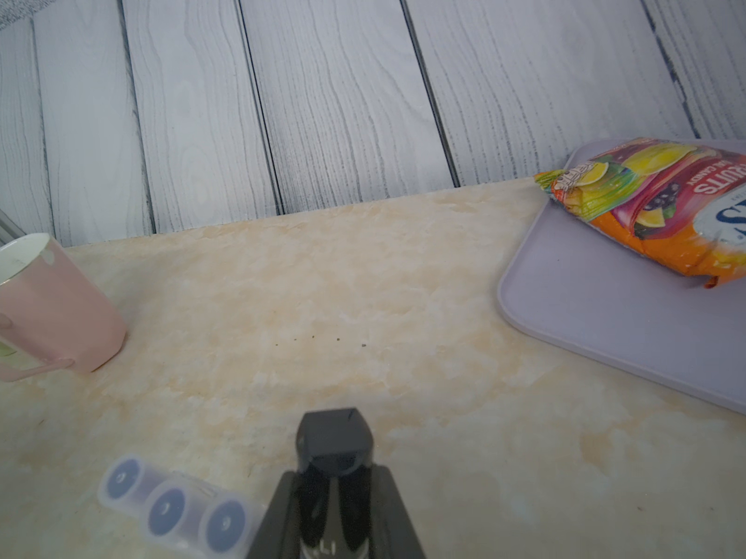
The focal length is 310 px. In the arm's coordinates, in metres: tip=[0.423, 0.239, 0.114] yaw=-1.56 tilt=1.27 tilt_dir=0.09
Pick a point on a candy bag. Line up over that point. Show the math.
Candy bag: pixel (684, 202)
Where the gripper would land: (329, 477)
Offset right in the image ≈ 0.229 m
Offset up in the image ≈ 0.162 m
Image right, in the arm's axes = (cos(yaw), sin(yaw)) = (cos(-1.56), sin(-1.56)) = (0.011, -1.000)
Image up, in the arm's axes = (-sin(yaw), cos(yaw)) = (1.000, 0.011)
Move = offset right × image right + offset up × image up = 0.229 × (0.011, -1.000) + 0.162 × (1.000, 0.011) = (0.165, -0.227) m
Goal = tip + move = (0.423, 0.239) + (0.165, -0.227) = (0.588, 0.012) m
Distance to move = √(0.165² + (-0.227)²) = 0.281 m
Lined up before the move (within 0.02 m)? 0.281 ≥ 0.02, so no
